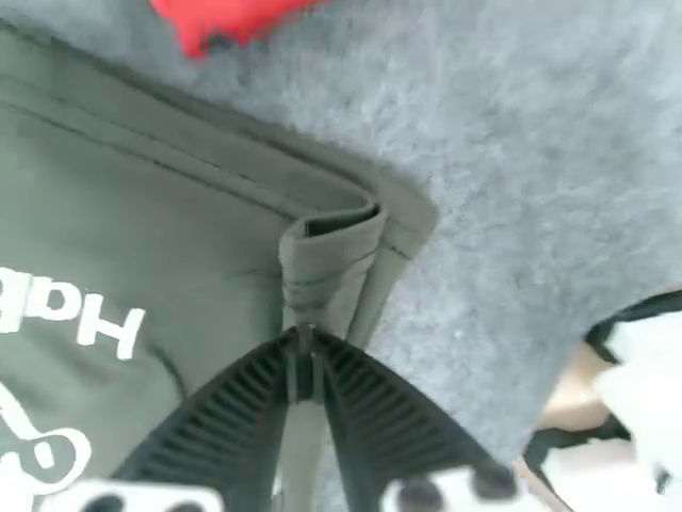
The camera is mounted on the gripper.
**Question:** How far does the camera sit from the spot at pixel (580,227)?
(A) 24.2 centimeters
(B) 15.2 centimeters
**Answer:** (B) 15.2 centimeters

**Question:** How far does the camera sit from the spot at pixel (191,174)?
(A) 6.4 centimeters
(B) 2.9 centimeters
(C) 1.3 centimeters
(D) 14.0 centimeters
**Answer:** (D) 14.0 centimeters

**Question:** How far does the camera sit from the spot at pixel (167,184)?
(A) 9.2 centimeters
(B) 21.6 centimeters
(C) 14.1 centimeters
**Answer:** (C) 14.1 centimeters

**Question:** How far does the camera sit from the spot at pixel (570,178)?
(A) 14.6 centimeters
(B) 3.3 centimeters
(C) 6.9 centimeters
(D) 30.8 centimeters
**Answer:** (A) 14.6 centimeters

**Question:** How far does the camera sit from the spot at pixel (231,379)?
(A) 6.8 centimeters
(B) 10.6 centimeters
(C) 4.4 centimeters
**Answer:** (B) 10.6 centimeters

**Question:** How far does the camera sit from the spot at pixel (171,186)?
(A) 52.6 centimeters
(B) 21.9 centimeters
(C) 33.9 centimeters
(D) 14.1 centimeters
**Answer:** (D) 14.1 centimeters

